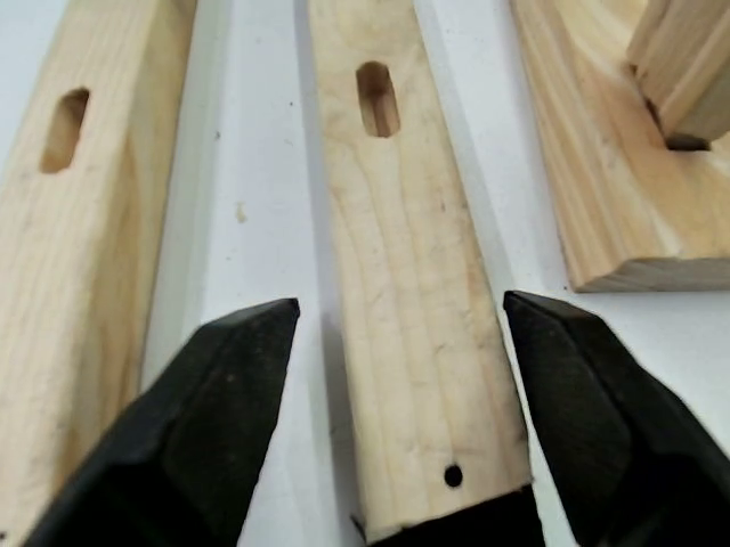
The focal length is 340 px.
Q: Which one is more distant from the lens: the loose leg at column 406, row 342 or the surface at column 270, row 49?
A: The surface at column 270, row 49
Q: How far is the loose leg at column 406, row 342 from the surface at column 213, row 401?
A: 4.7cm
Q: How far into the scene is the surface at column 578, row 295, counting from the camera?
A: 12.0cm
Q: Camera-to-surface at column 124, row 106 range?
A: 12.0cm
